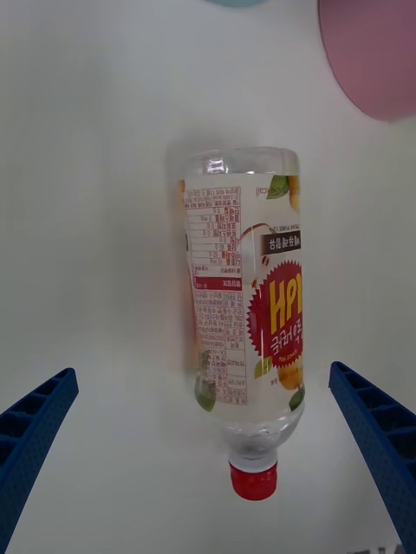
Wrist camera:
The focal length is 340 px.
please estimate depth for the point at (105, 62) about 0.187 m
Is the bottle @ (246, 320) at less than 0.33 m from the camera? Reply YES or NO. YES
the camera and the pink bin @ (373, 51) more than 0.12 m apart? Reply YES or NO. YES
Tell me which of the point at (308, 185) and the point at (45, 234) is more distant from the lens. the point at (308, 185)
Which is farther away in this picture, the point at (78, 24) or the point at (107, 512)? the point at (107, 512)
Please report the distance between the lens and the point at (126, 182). about 0.199 m
